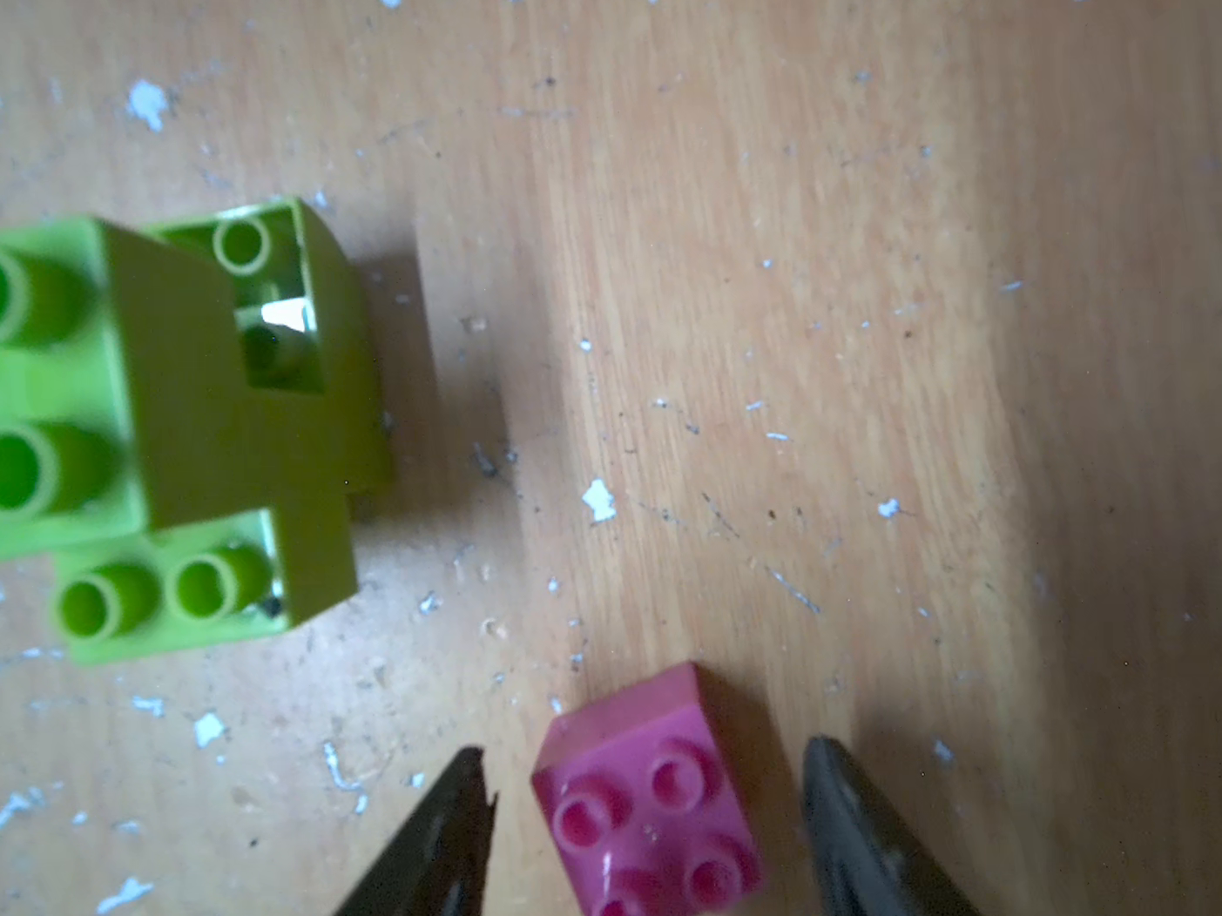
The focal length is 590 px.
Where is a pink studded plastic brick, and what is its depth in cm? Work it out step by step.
Pixel: (638, 798)
Endpoints: (556, 846), (729, 778)
Size in pixels = sqrt((729 - 556)^2 + (846 - 778)^2) = 186 px
Actual size: about 2.9 cm
Distance from the camera = focal length * actual size / size in pixels = 590 * 2.9 / 186 = 9.2 cm
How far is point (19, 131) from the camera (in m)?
0.116
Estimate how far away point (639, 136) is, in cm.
11.4
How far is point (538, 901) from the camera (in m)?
0.117
